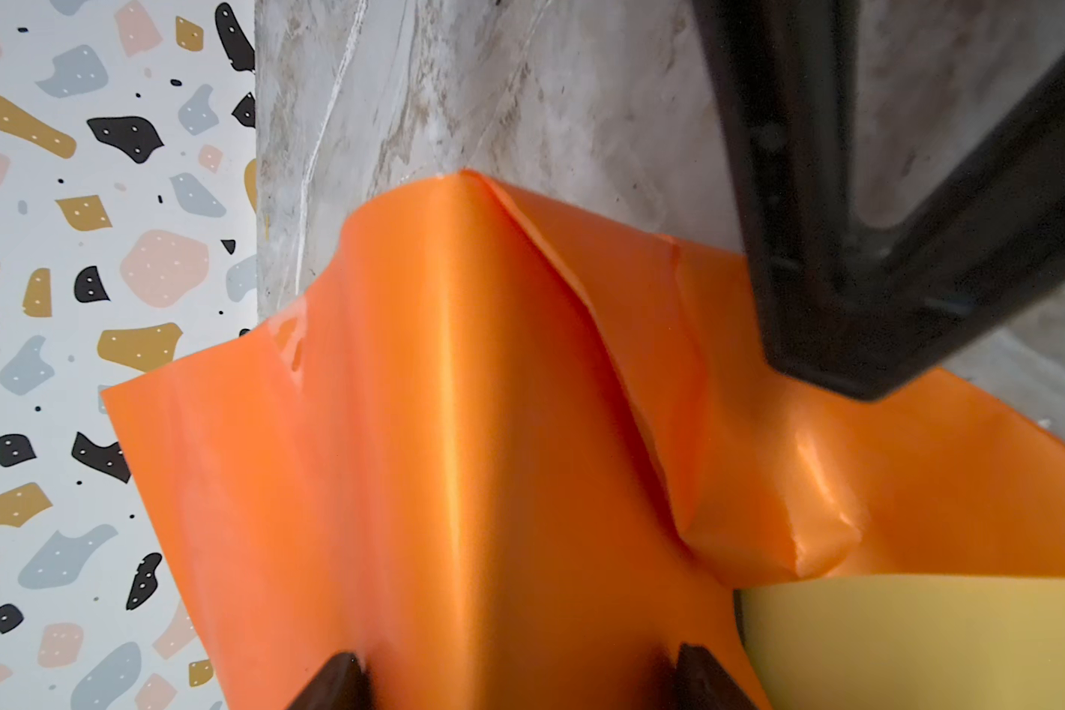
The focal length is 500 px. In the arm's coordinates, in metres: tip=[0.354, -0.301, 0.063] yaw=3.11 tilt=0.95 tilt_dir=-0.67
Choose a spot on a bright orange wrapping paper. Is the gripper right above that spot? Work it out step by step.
Bright orange wrapping paper: pixel (482, 473)
Going straight down, the gripper lands at: (527, 676)
Offset right in the image ~ 0.020 m (measured parallel to the ground, though from here the point appears left of the landing spot)
Offset up in the image ~ 0.039 m
Image right, in the arm's axes = (cos(yaw), sin(yaw)) = (cos(3.11), sin(3.11)) = (-1.000, 0.032)
Image up, in the arm's axes = (-sin(yaw), cos(yaw)) = (-0.032, -1.000)
Move = offset right * image right + offset up * image up = 0.020 * (-1.000, 0.032) + 0.039 * (-0.032, -1.000) = (-0.021, -0.038) m
New position = tip + move = (0.354, -0.301) + (-0.021, -0.038) = (0.333, -0.339) m
Distance to move = sqrt((-0.021)**2 + (-0.038)**2) = 0.043 m
Lined up (within 0.02 m)? 0.043 >= 0.02, so no
